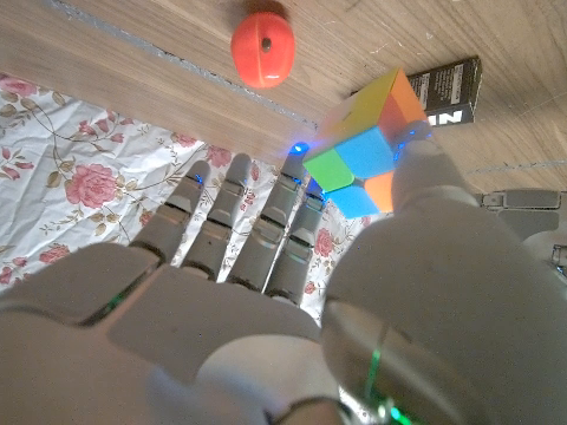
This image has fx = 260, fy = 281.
If you measured from the camera, would the surface at (183,103) or the surface at (248,47) be closer?
surface at (248,47)

If you measured from the camera, would the surface at (168,124) or the surface at (391,151) be closer?
surface at (391,151)

If you measured from the camera, would the surface at (481,110) or the surface at (25,111) be closer?
surface at (481,110)

Depth estimate for the surface at (288,116), please. Answer in meters.
0.437

Measure how far the surface at (248,47) and the surface at (391,151) are from each other. Answer in meters.
0.171

Length of the straight line joining the surface at (481,110) and the surface at (288,116), in meters?
0.255

